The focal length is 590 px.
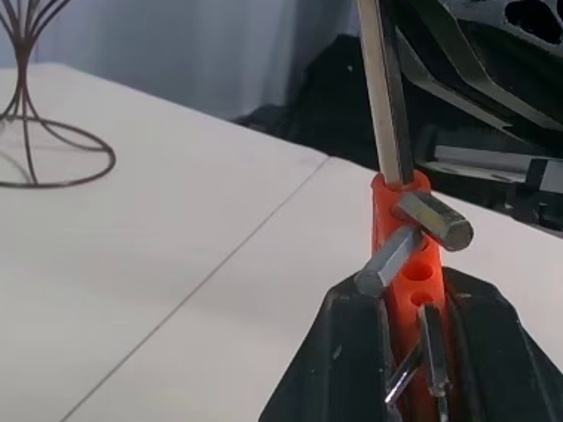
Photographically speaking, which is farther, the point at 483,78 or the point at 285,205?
the point at 285,205

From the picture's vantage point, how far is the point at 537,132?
114mm

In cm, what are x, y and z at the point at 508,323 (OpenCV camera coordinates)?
(3.0, 1.5, 7.3)

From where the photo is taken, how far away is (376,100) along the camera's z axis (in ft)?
0.285

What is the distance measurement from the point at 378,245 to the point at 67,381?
0.251 m

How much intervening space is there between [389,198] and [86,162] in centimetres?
48.4

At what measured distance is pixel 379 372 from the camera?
0.065 metres

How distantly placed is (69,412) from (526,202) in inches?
9.39

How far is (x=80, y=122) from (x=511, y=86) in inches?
23.06

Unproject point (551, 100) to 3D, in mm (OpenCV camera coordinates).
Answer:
(44, -18, 91)

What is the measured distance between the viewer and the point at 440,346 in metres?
0.073

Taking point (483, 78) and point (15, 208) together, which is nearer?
point (483, 78)

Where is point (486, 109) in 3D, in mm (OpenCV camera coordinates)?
(37, -18, 103)

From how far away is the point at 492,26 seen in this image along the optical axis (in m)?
0.079

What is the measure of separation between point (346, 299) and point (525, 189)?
0.070m

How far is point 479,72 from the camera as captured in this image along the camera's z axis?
84mm

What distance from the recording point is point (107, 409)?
11.28 inches

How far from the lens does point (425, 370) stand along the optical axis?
7.3cm

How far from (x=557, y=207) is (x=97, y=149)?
19.79 inches

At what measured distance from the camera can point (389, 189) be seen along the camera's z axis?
91 mm
